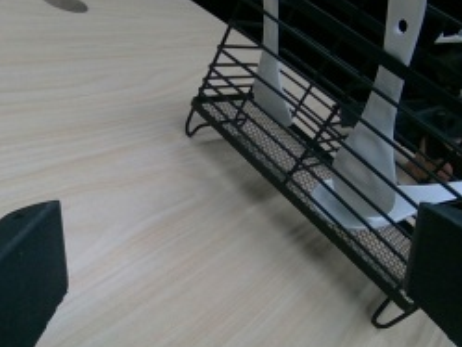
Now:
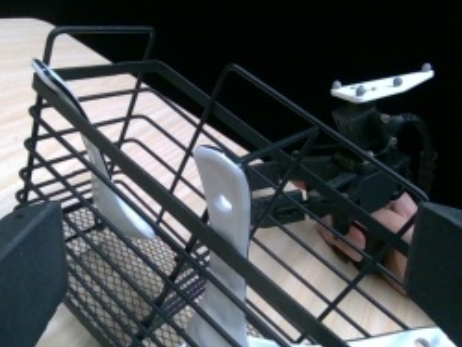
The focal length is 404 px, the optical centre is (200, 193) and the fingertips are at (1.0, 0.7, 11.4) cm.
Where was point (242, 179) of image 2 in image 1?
[424, 3]
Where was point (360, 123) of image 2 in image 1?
[460, 60]
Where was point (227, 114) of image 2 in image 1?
[369, 19]
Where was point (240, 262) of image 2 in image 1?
[403, 69]
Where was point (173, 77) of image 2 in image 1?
out of view
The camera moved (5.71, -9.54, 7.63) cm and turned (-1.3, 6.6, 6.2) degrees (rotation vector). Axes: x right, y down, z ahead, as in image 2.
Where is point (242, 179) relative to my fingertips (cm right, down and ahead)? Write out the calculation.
Same point in image 1: (424, 3)
Lens distortion: small
Without the rotation = (424, 3) rotated by (1.3, -6.6, -6.2) degrees = (348, -18)
Parallax in y = -18 - 179 = -197 px
Pixels from centre = -18 - 193 = -211 px
Depth = (focal length · move down - pixels from centre · move ahead) / parallax = (404 · (-9.54) - (-211) · 7.63) / (-197) = (-3854.16 - (-1609.93)) / (-197) = -2244.23 / (-197) = 11.4 cm
Right of the camera = (x - centre x) · depth / focal length = (242 - 200) · 11.4 / 404 = 1.2 cm
Down from the camera = (y - centre y) · depth / focal length = (179 - 193) · 11.4 / 404 = -0.4 cm
Offset = (right, down, depth) - fingertips = (1.2, -0.4, 11.4) - (1.0, 0.7, 11.4) = (0.2, -1.1, 0.0) cm
Between the fingers? maybe
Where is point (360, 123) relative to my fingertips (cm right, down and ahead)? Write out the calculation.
Same point in image 1: (460, 60)
Lens distortion: small
Without the rotation = (460, 60) rotated by (1.3, -6.6, -6.2) degrees = (385, 35)
Parallax in y = 35 - 123 = -88 px
Pixels from centre = 35 - 193 = -158 px
Depth = (focal length · move down - pixels from centre · move ahead) / parallax = (404 · (-9.54) - (-158) · 7.63) / (-88) = (-3854.16 - (-1205.54)) / (-88) = -2648.62 / (-88) = 30.1 cm
Right of the camera = (x - centre x) · depth / focal length = (360 - 200) · 30.1 / 404 = 11.9 cm
Down from the camera = (y - centre y) · depth / focal length = (123 - 193) · 30.1 / 404 = -5.2 cm
Offset = (right, down, depth) - fingertips = (11.9, -5.2, 30.1) - (1.0, 0.7, 11.4) = (10.9, -5.9, 18.7) cm
Between the fingers? no
